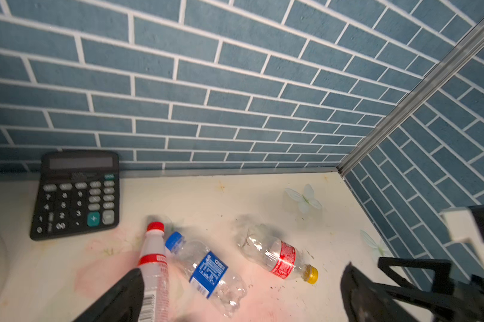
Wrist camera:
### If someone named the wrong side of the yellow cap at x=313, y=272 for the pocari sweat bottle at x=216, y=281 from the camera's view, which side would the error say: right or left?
Right

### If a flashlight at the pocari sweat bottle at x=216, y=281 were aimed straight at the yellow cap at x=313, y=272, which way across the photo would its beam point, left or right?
Right

